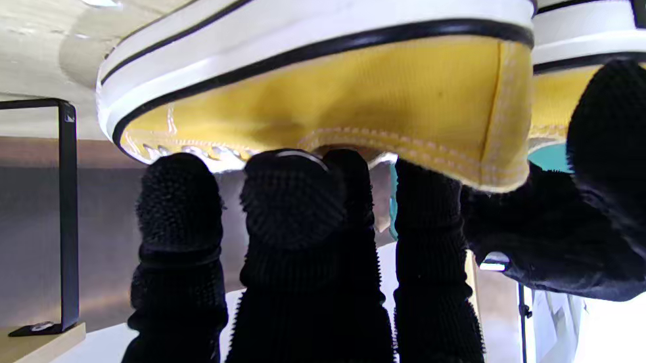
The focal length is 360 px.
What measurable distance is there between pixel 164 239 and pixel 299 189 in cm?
4.5

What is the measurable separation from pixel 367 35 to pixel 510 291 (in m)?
1.189

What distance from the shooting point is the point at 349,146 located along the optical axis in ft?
0.311

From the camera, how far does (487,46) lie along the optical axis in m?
0.083

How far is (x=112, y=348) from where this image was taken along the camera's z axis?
0.419 m

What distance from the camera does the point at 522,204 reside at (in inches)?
10.08

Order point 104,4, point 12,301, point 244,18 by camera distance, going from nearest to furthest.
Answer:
point 244,18, point 104,4, point 12,301

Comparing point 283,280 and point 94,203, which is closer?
point 283,280

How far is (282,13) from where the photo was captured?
90mm

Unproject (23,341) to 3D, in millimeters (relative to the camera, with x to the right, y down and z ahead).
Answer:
(-187, 100, 223)

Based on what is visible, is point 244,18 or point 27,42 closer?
point 244,18

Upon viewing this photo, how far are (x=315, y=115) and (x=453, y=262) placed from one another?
0.202 ft

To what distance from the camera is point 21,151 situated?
375mm

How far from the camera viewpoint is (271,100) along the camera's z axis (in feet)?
0.325

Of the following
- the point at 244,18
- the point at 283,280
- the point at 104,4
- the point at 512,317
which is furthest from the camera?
the point at 512,317

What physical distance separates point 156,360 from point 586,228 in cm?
24.2

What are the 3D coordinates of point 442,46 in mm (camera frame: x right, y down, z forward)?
(28, -32, 84)

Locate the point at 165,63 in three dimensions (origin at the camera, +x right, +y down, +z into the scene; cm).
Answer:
(-5.6, -4.2, 12.6)

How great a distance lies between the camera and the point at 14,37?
14.0 centimetres

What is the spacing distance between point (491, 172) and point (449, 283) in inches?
1.49

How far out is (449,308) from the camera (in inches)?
4.11

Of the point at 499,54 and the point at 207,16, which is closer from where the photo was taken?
the point at 499,54

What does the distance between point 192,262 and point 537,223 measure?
9.09 inches
